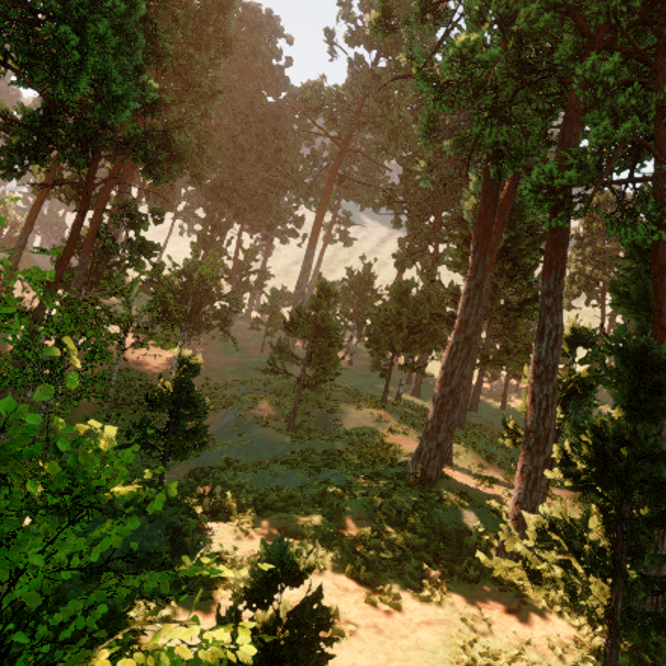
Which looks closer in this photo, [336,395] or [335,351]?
[335,351]

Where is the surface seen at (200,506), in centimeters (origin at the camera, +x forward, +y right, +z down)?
(1392, -355, 456)

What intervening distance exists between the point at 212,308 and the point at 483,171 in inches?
1216

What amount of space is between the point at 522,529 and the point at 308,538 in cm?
528

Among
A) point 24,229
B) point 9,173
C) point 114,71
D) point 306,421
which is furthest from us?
point 24,229

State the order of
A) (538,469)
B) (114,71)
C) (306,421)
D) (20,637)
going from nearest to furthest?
1. (20,637)
2. (538,469)
3. (114,71)
4. (306,421)

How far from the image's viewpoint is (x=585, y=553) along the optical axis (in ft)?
23.5

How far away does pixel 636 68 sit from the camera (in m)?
12.5

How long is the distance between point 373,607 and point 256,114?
46.3 m

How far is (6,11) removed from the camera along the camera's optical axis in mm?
12956

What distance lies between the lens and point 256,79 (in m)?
51.6

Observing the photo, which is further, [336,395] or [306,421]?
[336,395]

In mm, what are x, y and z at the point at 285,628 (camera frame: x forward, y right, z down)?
(5406, -476, 2974)

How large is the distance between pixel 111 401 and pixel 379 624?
22435 mm

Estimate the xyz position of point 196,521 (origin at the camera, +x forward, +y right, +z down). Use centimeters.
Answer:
(1169, -307, 415)

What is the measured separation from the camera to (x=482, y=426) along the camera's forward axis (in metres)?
37.3

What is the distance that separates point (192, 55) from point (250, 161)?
1783 centimetres

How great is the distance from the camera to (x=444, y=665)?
926cm

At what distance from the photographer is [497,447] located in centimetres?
2363

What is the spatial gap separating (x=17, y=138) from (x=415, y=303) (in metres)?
27.9

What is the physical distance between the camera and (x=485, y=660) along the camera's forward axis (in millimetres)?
9424

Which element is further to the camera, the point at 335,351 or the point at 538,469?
the point at 335,351

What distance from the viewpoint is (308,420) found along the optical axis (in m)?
29.8
